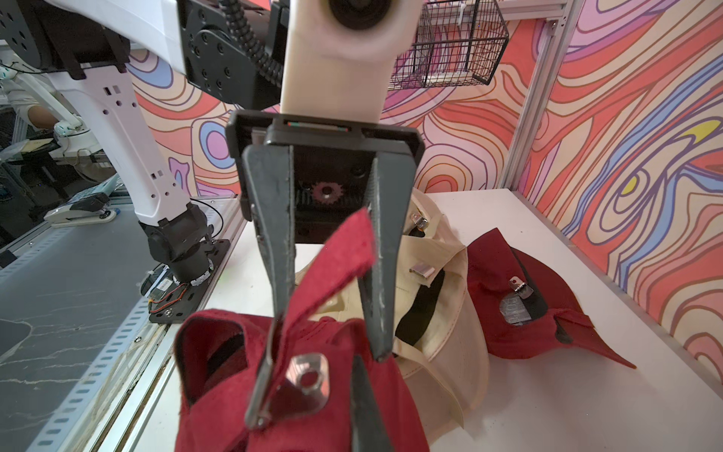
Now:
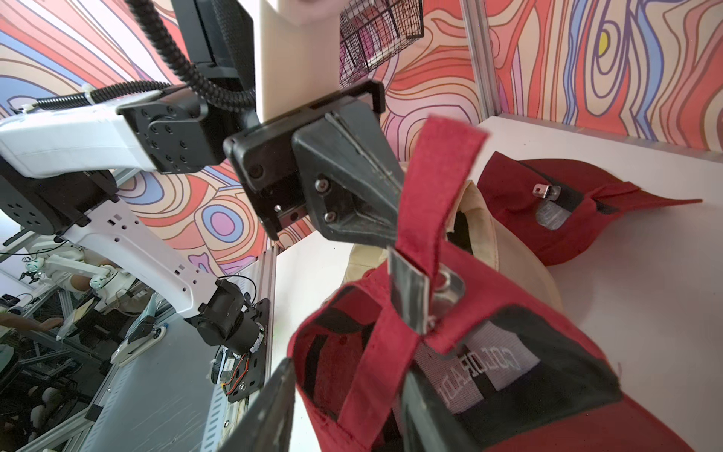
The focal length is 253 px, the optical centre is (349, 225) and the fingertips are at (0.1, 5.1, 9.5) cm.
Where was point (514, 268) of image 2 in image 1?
[462, 342]
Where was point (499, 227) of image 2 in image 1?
[467, 297]
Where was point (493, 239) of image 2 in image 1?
[457, 308]
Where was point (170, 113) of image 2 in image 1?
[229, 32]
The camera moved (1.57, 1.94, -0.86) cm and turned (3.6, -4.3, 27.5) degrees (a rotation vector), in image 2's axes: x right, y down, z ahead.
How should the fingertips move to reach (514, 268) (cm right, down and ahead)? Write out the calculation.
In image 1: (462, 342)
Lens distortion: small, but non-square pixels can throw off triangulation
Depth by eye ~ 28.4 cm
Right of the camera ~ 18.6 cm
Down from the camera ~ 4.5 cm
From the fingertips = (right, down, depth) - fingertips = (18.6, 4.5, 28.4) - (0.1, 5.1, 9.5) = (18.5, -0.6, 18.9) cm
Between the fingers? no
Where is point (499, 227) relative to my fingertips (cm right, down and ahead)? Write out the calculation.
In image 1: (467, 297)
Lens distortion: small, but non-square pixels can throw off triangulation
Depth by eye ~ 29.1 cm
Right of the camera = (x - centre x) * depth / focal length = (499 - 349) * 29.1 / 253 = 17.3 cm
Down from the camera = (y - centre y) * depth / focal length = (227 - 225) * 29.1 / 253 = 0.2 cm
From the fingertips = (right, down, depth) - fingertips = (17.3, 0.2, 29.1) - (0.1, 5.1, 9.5) = (17.2, -4.9, 19.6) cm
Between the fingers? no
